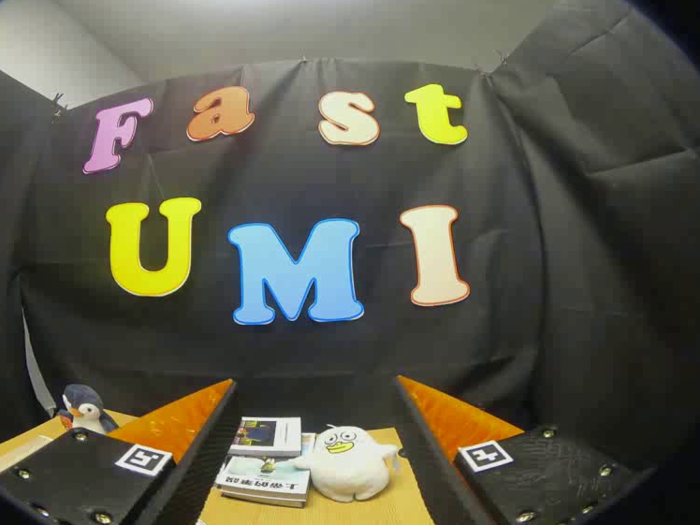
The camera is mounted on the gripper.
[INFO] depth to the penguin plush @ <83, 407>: 39.0 cm
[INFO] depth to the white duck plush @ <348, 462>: 39.9 cm
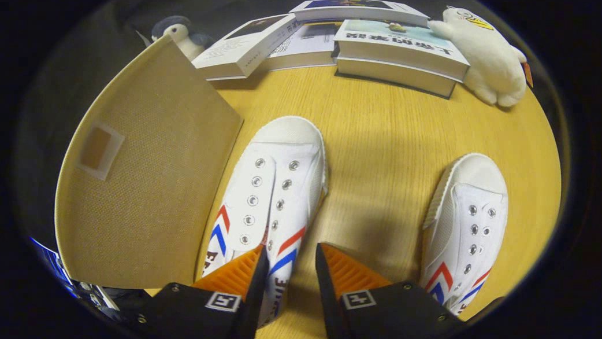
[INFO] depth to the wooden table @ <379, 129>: 19.3 cm
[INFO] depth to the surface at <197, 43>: 27.3 cm
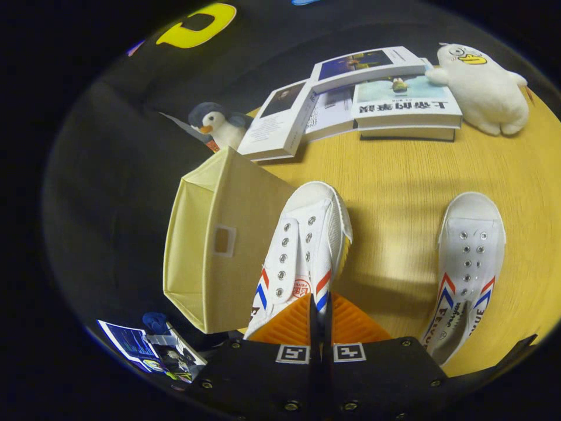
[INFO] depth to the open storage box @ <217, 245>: 20.5 cm
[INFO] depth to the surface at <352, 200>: 28.3 cm
